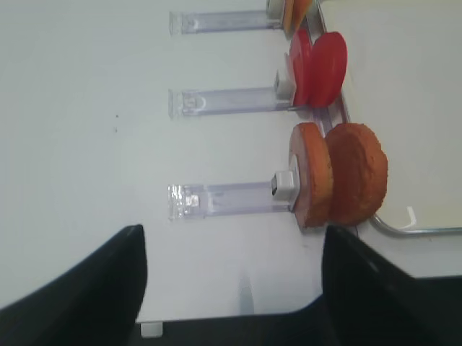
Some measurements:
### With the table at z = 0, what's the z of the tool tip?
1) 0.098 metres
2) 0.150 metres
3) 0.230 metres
3) 0.230 metres

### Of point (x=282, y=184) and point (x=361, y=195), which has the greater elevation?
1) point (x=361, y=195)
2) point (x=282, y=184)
1) point (x=361, y=195)

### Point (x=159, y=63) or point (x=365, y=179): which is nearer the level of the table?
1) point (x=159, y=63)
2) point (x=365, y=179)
1) point (x=159, y=63)

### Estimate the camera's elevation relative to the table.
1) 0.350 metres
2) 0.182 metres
1) 0.350 metres

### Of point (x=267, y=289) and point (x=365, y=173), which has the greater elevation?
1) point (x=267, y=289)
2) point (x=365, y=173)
2) point (x=365, y=173)

